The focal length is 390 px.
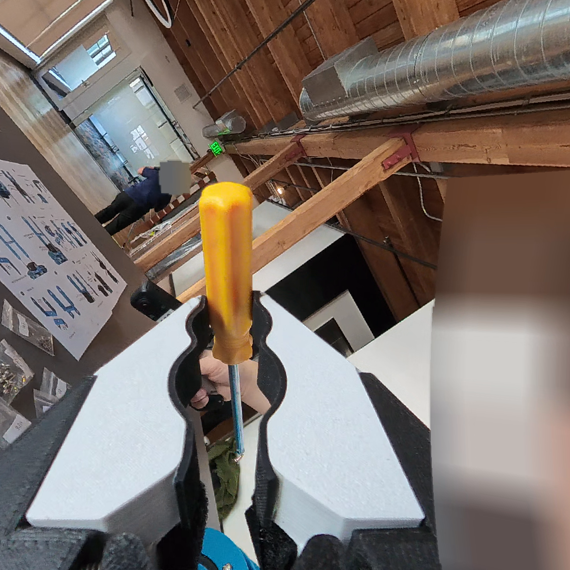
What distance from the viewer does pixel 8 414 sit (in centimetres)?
25.2

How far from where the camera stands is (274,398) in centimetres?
9.8

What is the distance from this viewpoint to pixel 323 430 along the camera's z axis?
0.08 meters

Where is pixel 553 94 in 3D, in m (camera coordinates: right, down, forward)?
(1.251, -0.878, 2.186)

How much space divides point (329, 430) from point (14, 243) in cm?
50.4

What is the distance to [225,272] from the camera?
126 mm

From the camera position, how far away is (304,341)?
10.7cm

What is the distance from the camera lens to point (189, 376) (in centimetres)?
9.9

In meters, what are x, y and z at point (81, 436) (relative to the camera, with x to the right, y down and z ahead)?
(-0.042, 0.031, 0.071)

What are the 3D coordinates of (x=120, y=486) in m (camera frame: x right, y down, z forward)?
(-0.029, 0.036, 0.061)

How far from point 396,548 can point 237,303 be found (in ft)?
0.29

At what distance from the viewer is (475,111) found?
8.729 feet

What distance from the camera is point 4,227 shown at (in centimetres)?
44.3

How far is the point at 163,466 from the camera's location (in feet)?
0.22
